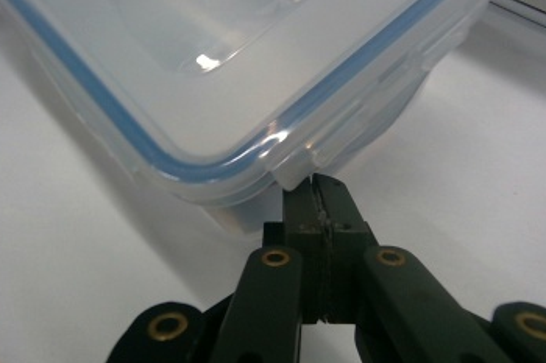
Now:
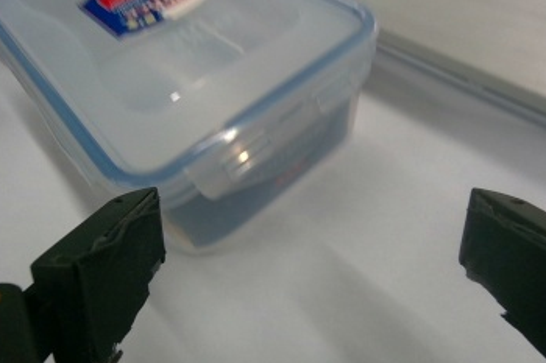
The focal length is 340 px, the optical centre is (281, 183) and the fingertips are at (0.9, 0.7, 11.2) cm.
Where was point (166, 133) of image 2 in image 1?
[221, 104]
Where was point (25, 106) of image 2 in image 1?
[20, 55]
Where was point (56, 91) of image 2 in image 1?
[68, 46]
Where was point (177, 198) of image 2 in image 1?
[245, 192]
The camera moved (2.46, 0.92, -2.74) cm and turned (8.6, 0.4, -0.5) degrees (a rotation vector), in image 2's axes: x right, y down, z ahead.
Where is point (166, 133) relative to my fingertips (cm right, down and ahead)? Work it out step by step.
Same point in image 1: (221, 104)
Lens distortion: small
Corrected for the turn = (221, 104) rotated by (-8.6, -0.4, 0.5) degrees = (220, 156)
Parallax in x = 220 − 166 = 54 px
Pixels from centre = 220 − 281 = -61 px
Depth = (focal length × move right − pixels from centre × move ahead) / parallax = (340 × 2.46 − (-61) × (-2.74)) / 54 = (836.4 − 167.14) / 54 = 669.26 / 54 = 12.4 cm
Right of the camera = (x − centre x) × depth / focal length = (166 − 281) × 12.4 / 340 = -4.2 cm
Down from the camera = (y − centre y) × depth / focal length = (133 − 183) × 12.4 / 340 = -1.8 cm
Offset = (right, down, depth) − fingertips = (-4.2, -1.8, 12.4) − (0.9, 0.7, 11.2) = (-5.1, -2.5, 1.2) cm
Would the fingertips close on that exact spot? no
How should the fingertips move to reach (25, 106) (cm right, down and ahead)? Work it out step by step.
Same point in image 1: (20, 55)
Lens distortion: small
Corrected for the turn = (20, 55) rotated by (-8.6, -0.4, 0.5) degrees = (29, 108)
Parallax in x = 29 − 25 = 4 px, too small to triangulate
Depth ≈ 22.8 cm
Right of the camera ≈ -17.4 cm
Down from the camera ≈ -5.2 cm
Offset = (right, down, depth) − fingertips = (-17.4, -5.2, 22.8) − (0.9, 0.7, 11.2) = (-18.3, -5.9, 11.6) cm
Would the fingertips close on that exact spot? no
